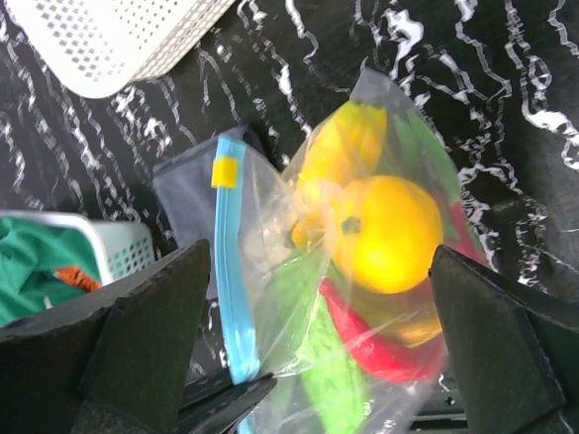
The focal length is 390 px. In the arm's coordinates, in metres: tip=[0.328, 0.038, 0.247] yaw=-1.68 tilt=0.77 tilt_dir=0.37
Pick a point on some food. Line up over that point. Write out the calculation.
Food: at (383, 233)
Going straight down, the gripper lands at: (421, 173)
Error right in the image ~ 0.004 m
Error up in the image ~ -0.016 m
Image right, in the arm's axes = (cos(yaw), sin(yaw)) = (cos(-1.68), sin(-1.68)) = (-0.109, -0.994)
Image up, in the arm's axes = (-sin(yaw), cos(yaw)) = (0.994, -0.109)
Move = error right * image right + error up * image up = 0.004 * (-0.109, -0.994) + (-0.016) * (0.994, -0.109) = (-0.016, -0.002) m
Goal = tip + move = (0.328, 0.038) + (-0.016, -0.002) = (0.312, 0.036) m
Length of the move = sqrt((-0.016)**2 + (-0.002)**2) = 0.016 m
Lined up before the move (within 0.02 m)? 0.016 < 0.02, so yes
